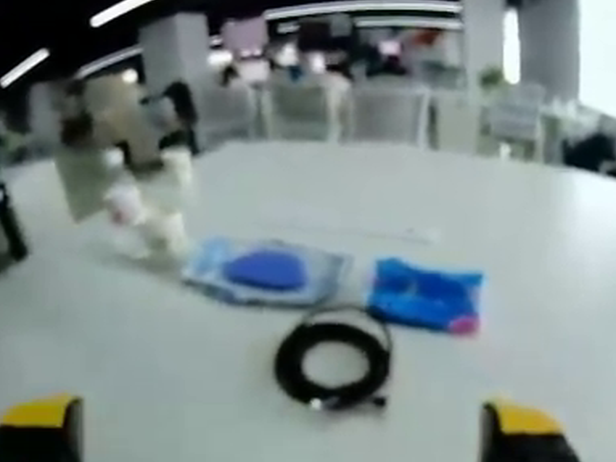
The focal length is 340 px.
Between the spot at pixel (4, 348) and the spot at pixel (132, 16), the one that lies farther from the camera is the spot at pixel (132, 16).
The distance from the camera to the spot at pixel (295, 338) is 33.3 cm.
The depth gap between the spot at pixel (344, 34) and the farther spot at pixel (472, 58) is 154.7 cm.
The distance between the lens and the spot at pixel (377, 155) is 94.5 cm.
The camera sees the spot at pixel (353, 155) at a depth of 95.5 cm.
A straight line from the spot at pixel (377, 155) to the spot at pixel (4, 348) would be 95.7 cm long.
